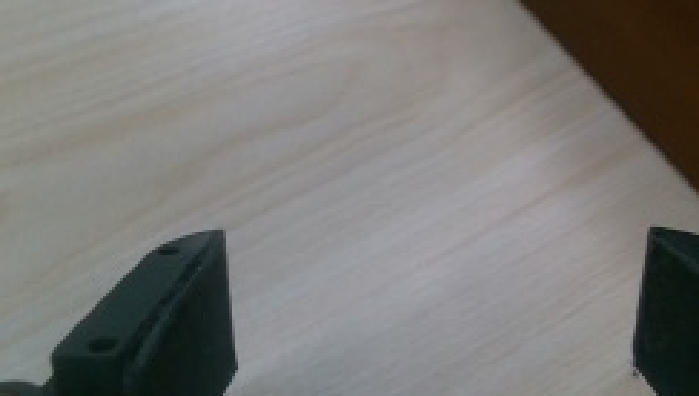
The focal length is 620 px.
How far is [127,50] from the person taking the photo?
0.569ft

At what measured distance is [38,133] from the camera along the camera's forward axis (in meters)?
0.16

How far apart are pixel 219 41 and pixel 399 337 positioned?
9.7 centimetres

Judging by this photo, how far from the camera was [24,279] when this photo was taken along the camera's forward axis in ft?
0.45

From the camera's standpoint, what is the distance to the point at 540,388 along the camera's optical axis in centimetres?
13.2

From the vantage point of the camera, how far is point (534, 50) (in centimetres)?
18.5

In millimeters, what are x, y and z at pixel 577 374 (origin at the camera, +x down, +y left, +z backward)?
(39, -51, -134)

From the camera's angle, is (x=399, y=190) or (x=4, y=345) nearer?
(x=4, y=345)

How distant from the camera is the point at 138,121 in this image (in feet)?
0.53

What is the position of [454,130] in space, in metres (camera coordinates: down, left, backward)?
(-0.018, -0.028, -0.167)

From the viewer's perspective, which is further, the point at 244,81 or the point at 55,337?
the point at 244,81

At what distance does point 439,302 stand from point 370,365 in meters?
0.02

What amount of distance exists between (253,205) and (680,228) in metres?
0.11

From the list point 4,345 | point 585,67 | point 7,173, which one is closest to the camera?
point 4,345

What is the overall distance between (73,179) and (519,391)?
11.5 centimetres

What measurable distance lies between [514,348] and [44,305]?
10.3 centimetres

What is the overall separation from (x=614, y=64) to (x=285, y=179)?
9.7 centimetres

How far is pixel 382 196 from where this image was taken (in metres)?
0.15

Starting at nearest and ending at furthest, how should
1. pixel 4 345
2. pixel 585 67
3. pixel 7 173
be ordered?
pixel 4 345
pixel 7 173
pixel 585 67

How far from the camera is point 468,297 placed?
14.2 centimetres

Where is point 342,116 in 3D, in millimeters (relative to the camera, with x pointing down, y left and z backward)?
(-22, 2, -167)

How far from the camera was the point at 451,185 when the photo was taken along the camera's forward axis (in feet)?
0.52

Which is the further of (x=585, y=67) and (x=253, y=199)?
(x=585, y=67)
